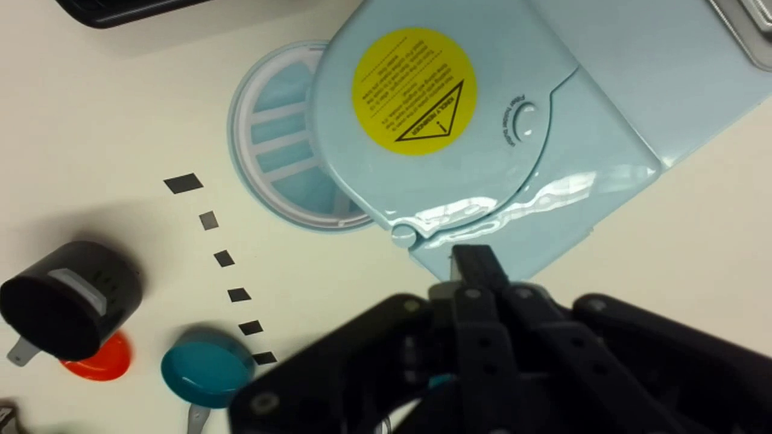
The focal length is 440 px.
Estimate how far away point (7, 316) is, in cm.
46.2
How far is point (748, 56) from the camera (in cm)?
21.6
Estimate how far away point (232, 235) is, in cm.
50.8
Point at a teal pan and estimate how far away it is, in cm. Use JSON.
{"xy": [208, 371], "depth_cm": 58.0}
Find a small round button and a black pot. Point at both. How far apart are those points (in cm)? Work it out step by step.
Small round button: pixel (525, 122), depth ≈ 23.0 cm
Black pot: pixel (73, 295), depth ≈ 44.1 cm
Difference in the image plane ≈ 40.5 cm
Depth difference = 44.1 − 23.0 = 21.1 cm
Distance = √(difference in the image plane² + depth difference²) = √(40.5² + 21.1²) = 45.7 cm
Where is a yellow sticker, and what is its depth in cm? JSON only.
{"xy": [414, 90], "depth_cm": 22.9}
